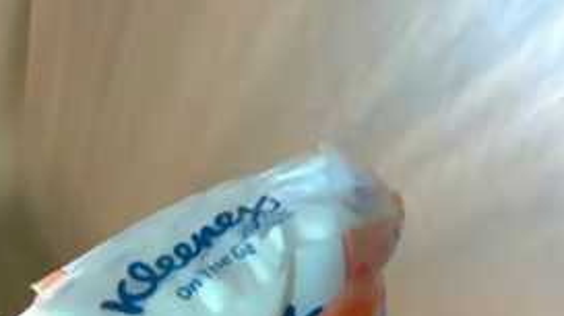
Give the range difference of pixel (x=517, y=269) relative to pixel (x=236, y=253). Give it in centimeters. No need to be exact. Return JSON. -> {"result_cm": 12}
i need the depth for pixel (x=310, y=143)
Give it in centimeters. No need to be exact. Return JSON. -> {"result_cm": 26}
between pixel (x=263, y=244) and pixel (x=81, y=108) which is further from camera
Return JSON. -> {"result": "pixel (x=81, y=108)"}
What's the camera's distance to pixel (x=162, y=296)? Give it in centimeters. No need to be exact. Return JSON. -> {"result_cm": 8}
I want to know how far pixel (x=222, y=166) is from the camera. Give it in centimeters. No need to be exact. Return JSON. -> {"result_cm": 32}
